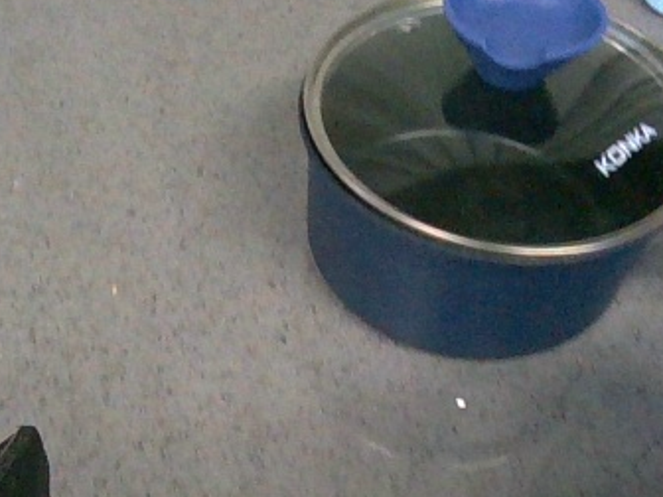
Operator: Determine whether the spot at pixel (204,292) is located at a distance greater than 600 mm from the camera.
Robot: nope
Operator: What's the depth to the spot at pixel (174,210)? No need to be exact. Answer in a sentence.
Robot: From the lens, the spot at pixel (174,210) is about 407 mm away.
Operator: How much more distant than the spot at pixel (510,389) is the spot at pixel (192,113)? No need to be exact. Answer in a sentence.
Robot: The extra depth of the spot at pixel (192,113) over the spot at pixel (510,389) is 114 mm.
Operator: Who's farther from the camera here, the spot at pixel (464,28) or the spot at pixel (332,271)? Answer in a sentence.
Robot: Of the spot at pixel (464,28) and the spot at pixel (332,271), the one farther from the camera is the spot at pixel (332,271).
Operator: Tell me how far into the scene the spot at pixel (478,476) sits, measured from the camera. No need to be exact. Answer in a sentence.
Robot: The image puts the spot at pixel (478,476) at a depth of 318 mm.
Operator: Report the point-to-point distance between the spot at pixel (478,476) and the spot at pixel (204,292). No need to be exact. Answer in a sentence.
Robot: The real-world distance between the spot at pixel (478,476) and the spot at pixel (204,292) is approximately 149 mm.
